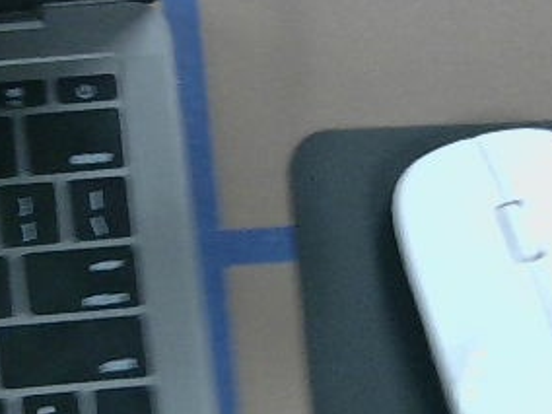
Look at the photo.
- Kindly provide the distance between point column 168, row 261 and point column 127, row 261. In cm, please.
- 1.1 cm
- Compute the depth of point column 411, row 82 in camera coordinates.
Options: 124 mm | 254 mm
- 254 mm
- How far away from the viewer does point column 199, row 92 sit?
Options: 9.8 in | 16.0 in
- 9.8 in
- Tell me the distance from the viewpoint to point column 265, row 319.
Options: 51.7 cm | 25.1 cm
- 25.1 cm
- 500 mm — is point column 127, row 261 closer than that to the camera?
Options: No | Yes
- Yes
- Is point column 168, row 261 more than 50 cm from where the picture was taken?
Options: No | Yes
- No
